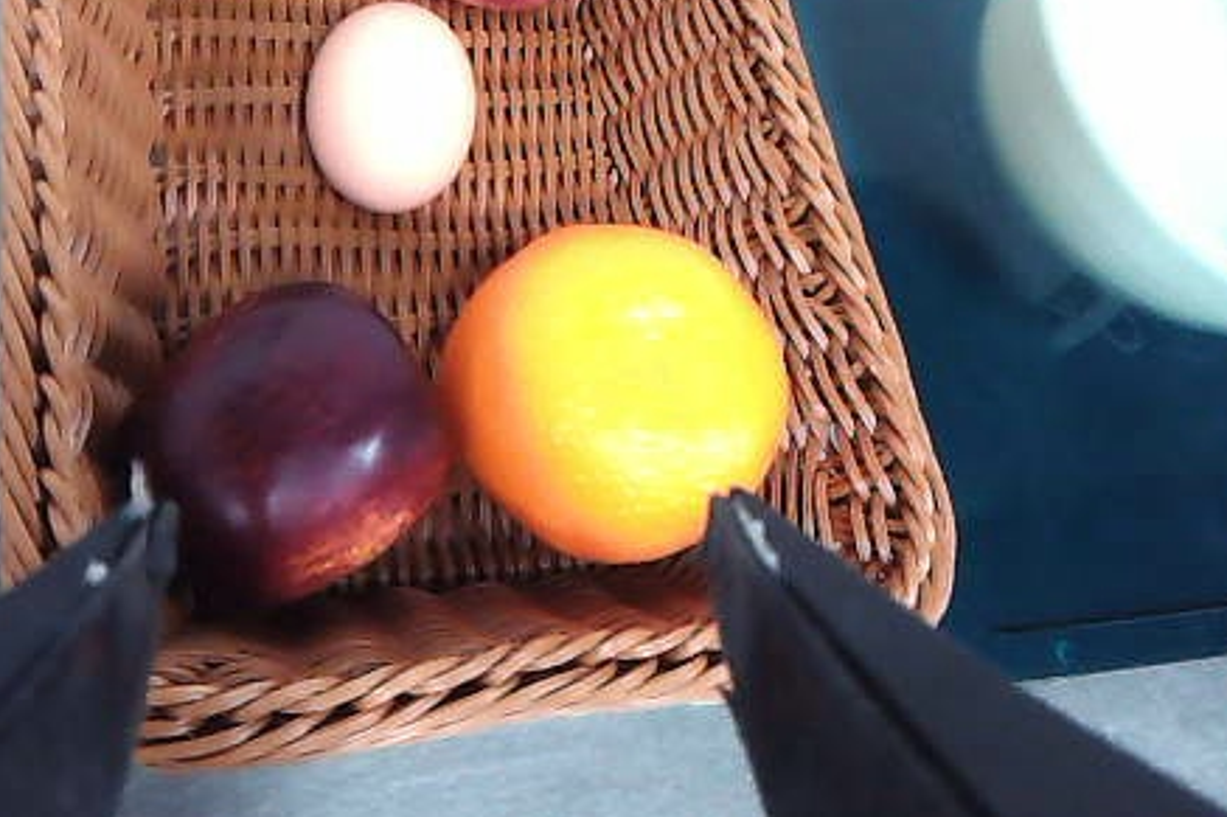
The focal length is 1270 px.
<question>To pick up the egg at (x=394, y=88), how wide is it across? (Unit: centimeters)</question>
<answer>About 4.2 centimeters.</answer>
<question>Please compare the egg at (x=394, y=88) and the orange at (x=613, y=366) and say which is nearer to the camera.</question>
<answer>The orange.</answer>
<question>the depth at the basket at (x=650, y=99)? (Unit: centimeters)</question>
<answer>About 35.9 centimeters.</answer>
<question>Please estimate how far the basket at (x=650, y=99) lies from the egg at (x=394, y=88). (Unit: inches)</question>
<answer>About 3.3 inches.</answer>
